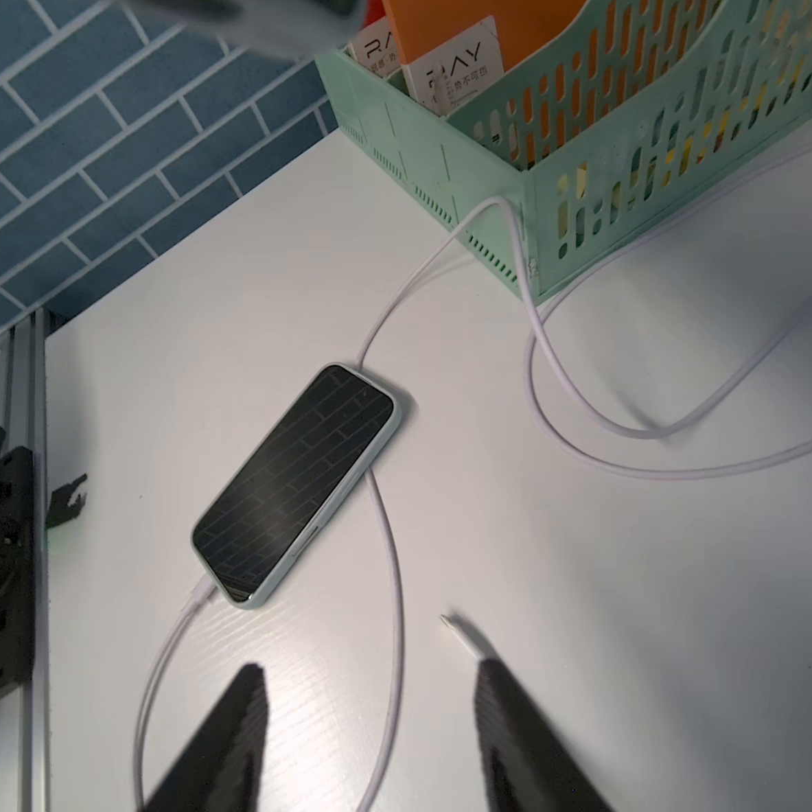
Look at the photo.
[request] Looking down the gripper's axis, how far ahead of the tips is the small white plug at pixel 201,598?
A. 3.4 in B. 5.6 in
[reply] B.
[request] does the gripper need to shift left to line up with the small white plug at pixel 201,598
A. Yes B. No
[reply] A.
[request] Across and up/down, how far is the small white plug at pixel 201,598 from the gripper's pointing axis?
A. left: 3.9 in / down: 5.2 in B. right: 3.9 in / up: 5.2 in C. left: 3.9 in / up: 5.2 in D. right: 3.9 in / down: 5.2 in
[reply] A.
